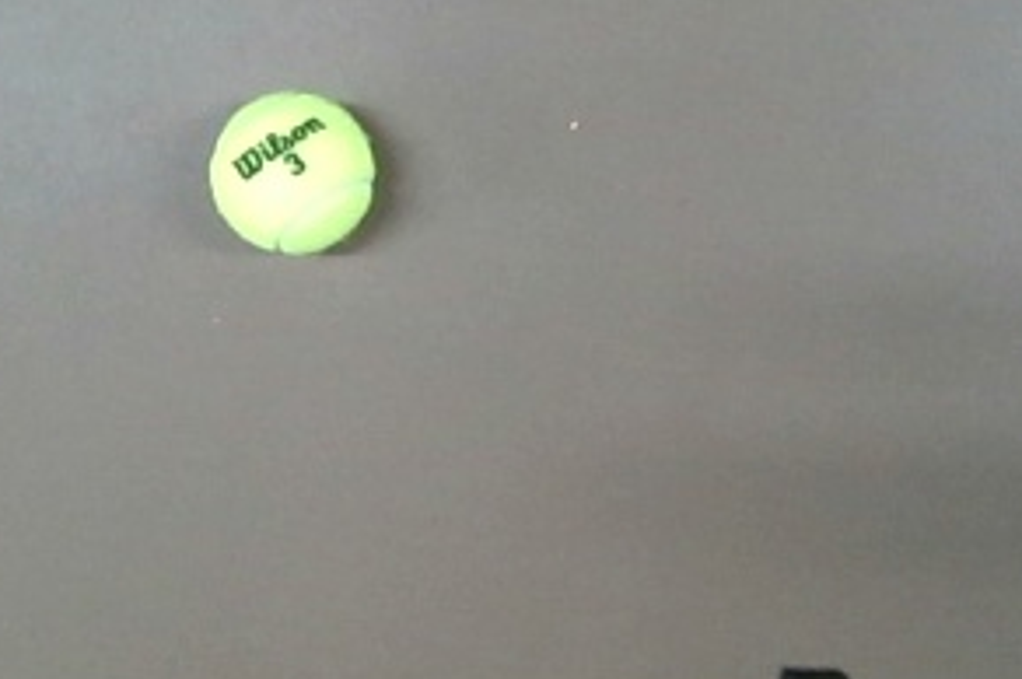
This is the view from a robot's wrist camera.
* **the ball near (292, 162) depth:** 55.1 centimeters
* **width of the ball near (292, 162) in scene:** 6.7 centimeters
